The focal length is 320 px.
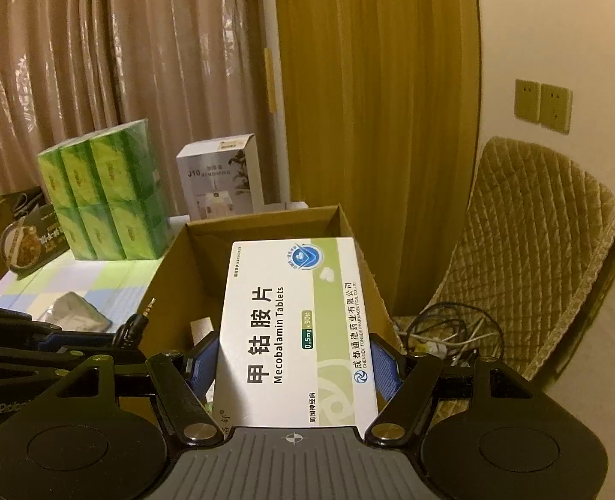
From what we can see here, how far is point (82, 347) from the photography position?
0.432 feet

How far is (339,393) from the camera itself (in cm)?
11.3

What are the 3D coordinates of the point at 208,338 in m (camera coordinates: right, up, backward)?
(-0.041, -0.036, -0.125)

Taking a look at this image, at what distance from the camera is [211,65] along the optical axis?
1.25 meters

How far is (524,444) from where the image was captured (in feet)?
0.15

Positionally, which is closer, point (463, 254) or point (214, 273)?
point (214, 273)

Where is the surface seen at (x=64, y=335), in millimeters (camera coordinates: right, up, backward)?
(-135, -47, -137)

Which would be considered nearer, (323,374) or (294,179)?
(323,374)

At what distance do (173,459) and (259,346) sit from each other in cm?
8.0

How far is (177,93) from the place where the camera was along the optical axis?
129.0cm

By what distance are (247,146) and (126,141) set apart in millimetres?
219

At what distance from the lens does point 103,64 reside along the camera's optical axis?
1.09 metres

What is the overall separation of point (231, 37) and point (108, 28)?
2.069 ft

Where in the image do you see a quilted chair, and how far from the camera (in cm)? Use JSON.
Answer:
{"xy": [543, 257], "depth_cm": 47.6}

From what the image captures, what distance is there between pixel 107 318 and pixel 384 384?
0.48 m

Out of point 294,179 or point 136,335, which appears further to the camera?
point 294,179

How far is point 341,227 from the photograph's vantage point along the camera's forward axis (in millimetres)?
411

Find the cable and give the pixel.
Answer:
[134,330]

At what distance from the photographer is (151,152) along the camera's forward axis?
529 mm
